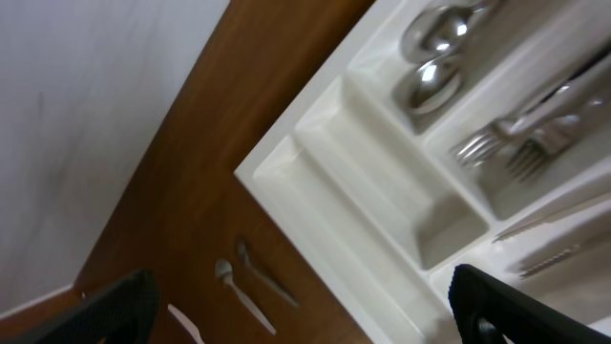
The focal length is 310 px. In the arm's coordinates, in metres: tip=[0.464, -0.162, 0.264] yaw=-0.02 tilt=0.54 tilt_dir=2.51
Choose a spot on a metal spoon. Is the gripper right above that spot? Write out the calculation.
Metal spoon: pixel (435, 80)
Where the gripper would land: (415, 171)
Gap right in the picture ~ 0.015 m
Gap up in the picture ~ 0.092 m
Picture right, in the arm's axes = (cos(yaw), sin(yaw)) = (cos(-0.02), sin(-0.02)) = (1.000, -0.020)
Picture up, in the arm's axes = (-sin(yaw), cos(yaw)) = (0.020, 1.000)
Move = gap right * picture right + gap up * picture up = 0.015 * (1.000, -0.020) + 0.092 * (0.020, 1.000) = (0.017, 0.092) m
Goal = tip + move = (0.464, -0.162) + (0.017, 0.092) = (0.481, -0.070) m
Distance to move = sqrt(0.017**2 + 0.092**2) = 0.094 m
Lined up (within 0.02 m)? 0.094 >= 0.02, so no
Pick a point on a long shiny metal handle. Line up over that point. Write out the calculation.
Long shiny metal handle: pixel (242, 296)
Where the gripper would land: (415, 171)
Gap right in the picture ~ -0.239 m
Gap up in the picture ~ -0.213 m
Picture right, in the arm's axes = (cos(yaw), sin(yaw)) = (cos(-0.02), sin(-0.02)) = (1.000, -0.020)
Picture up, in the arm's axes = (-sin(yaw), cos(yaw)) = (0.020, 1.000)
Move = gap right * picture right + gap up * picture up = -0.239 * (1.000, -0.020) + (-0.213) * (0.020, 1.000) = (-0.243, -0.208) m
Goal = tip + move = (0.464, -0.162) + (-0.243, -0.208) = (0.221, -0.370) m
Distance to move = sqrt((-0.243)**2 + (-0.208)**2) = 0.320 m
Lined up already (within 0.02 m)? 0.320 >= 0.02, so no
